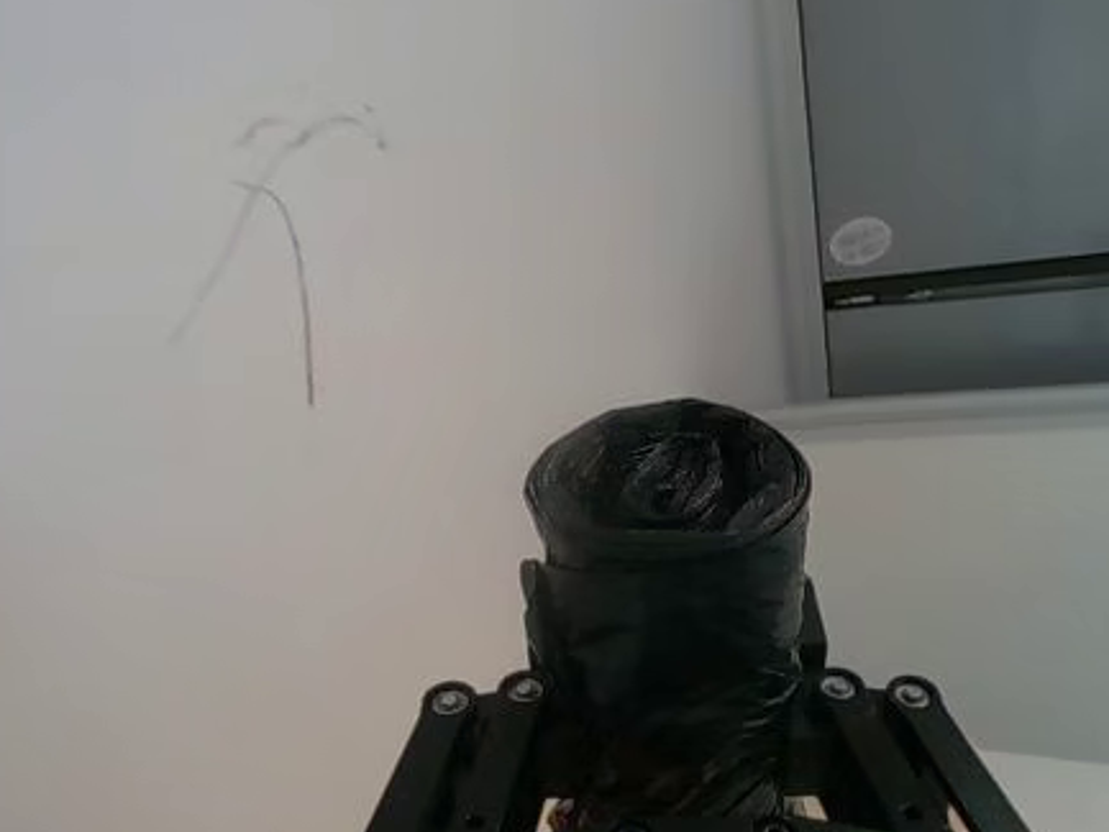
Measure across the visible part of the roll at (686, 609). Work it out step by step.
Physical size ≈ 4.2 cm
Endpoints: (528, 609), (802, 609)
Size in pixels = 802 - 528 = 274 px
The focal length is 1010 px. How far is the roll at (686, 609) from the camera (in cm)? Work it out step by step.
Depth = focal length × physical size / size in pixels = 1010 × 4.2 / 274 = 15.5 cm
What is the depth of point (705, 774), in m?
0.15
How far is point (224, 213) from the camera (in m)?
0.45
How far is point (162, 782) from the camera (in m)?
0.43
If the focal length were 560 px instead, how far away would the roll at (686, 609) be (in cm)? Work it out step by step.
Depth = focal length × physical size / size in pixels = 560 × 4.2 / 274 = 8.6 cm
